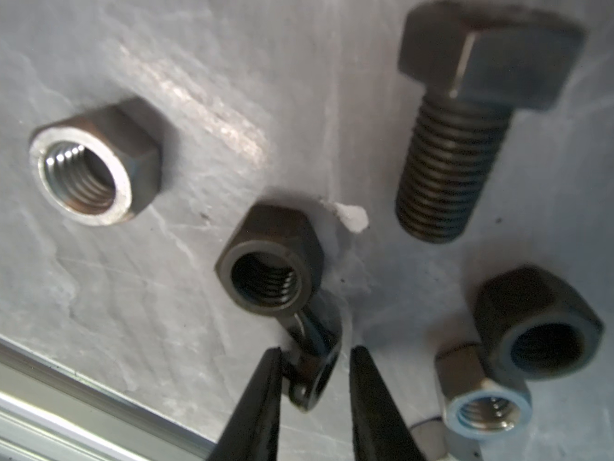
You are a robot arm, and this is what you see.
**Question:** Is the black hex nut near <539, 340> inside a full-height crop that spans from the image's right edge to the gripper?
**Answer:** yes

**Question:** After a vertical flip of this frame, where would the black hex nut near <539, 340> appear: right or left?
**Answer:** right

